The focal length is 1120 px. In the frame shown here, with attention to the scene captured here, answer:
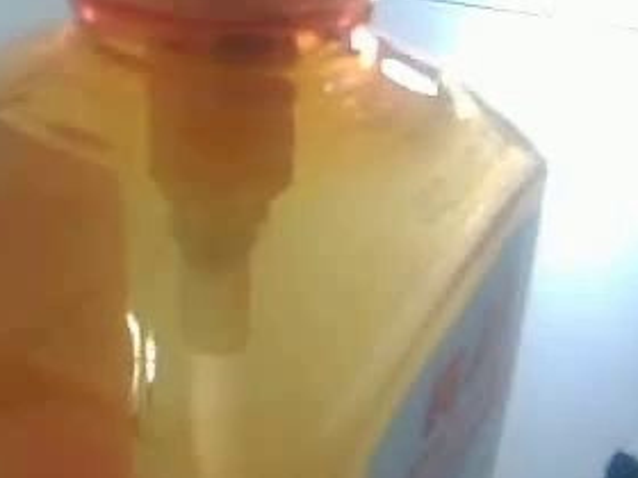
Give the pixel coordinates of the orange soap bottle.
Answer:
[167, 449]

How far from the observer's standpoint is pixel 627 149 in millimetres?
626

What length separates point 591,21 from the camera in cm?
80.9

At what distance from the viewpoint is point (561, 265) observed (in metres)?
0.511

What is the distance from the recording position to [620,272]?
1.673 feet

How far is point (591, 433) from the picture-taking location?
0.409 m
